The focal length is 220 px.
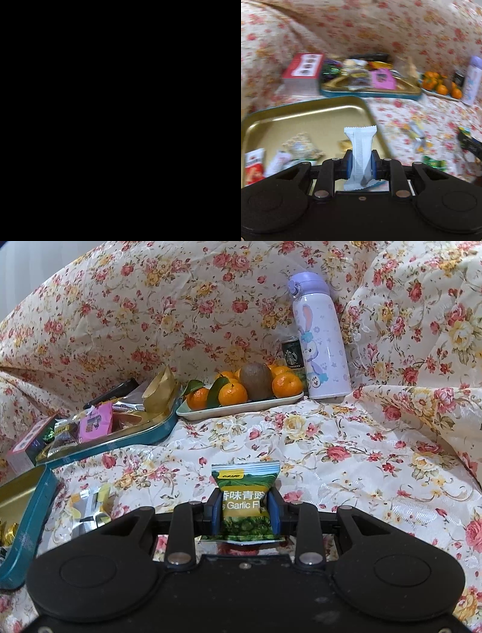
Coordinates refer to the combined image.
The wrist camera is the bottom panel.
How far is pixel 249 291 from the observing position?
1.026ft

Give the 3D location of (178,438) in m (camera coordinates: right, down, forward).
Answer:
(-0.086, 0.000, 0.275)

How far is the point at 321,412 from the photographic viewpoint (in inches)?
10.20

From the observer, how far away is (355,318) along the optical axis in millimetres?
280

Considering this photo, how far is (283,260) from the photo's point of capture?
27.3cm

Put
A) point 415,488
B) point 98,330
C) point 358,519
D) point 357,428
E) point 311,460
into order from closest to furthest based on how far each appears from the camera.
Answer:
point 358,519
point 415,488
point 311,460
point 357,428
point 98,330

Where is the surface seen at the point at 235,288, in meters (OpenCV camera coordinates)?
(-0.019, -0.247, 0.309)

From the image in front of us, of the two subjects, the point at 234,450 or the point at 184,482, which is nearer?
the point at 184,482

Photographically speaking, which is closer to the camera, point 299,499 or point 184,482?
point 299,499

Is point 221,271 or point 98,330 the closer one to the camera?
point 221,271

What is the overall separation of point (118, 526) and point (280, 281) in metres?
0.383

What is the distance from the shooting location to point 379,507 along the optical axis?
13.0 centimetres

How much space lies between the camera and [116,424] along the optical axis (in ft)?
1.001

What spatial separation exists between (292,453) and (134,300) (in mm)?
365

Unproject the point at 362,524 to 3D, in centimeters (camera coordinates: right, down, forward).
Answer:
(4.6, 3.4, 7.6)

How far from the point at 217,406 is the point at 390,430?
23.4cm

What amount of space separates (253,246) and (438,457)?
37.9cm

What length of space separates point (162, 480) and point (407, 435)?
258mm

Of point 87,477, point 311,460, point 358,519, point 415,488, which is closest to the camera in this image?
point 358,519

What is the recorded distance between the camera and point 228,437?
0.855 feet

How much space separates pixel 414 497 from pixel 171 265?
43.9cm

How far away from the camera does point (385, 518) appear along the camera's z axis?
120 mm

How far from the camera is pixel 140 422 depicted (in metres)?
0.290
